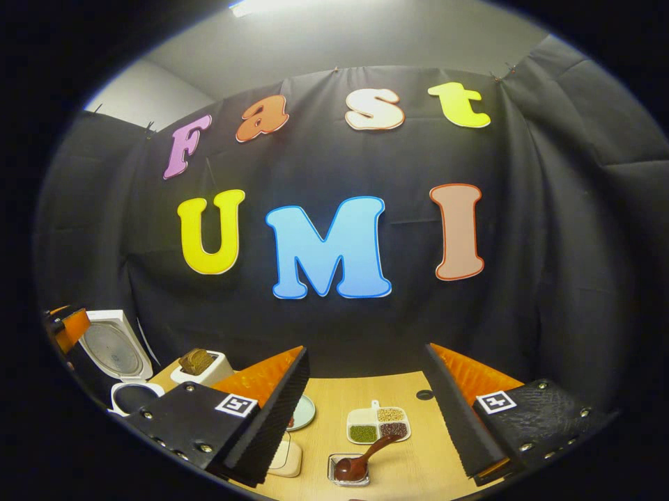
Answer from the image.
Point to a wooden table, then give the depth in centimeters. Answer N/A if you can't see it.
column 404, row 403, 44 centimeters
